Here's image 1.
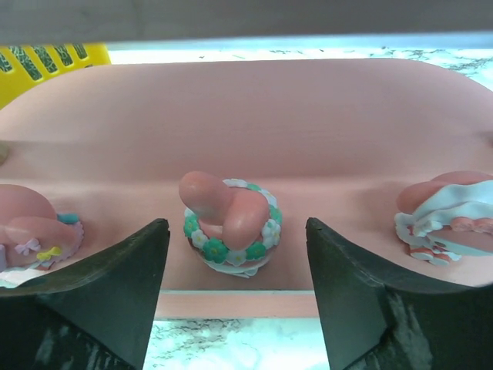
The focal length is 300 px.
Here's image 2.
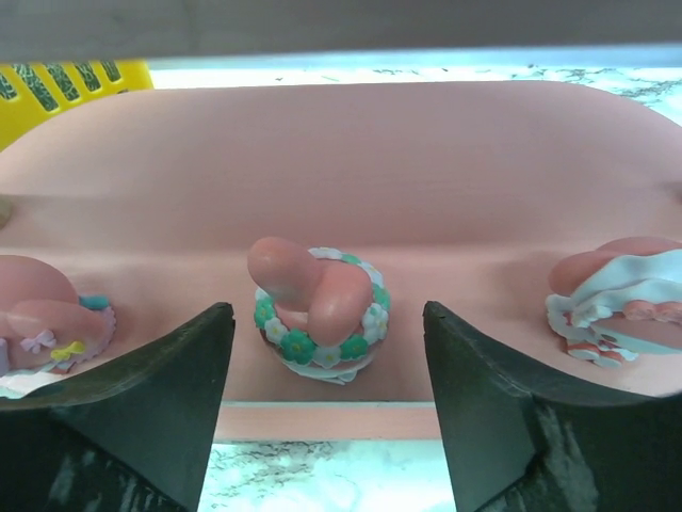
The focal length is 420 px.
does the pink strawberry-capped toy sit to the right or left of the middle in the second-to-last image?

Right

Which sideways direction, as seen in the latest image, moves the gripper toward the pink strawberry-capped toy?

Right

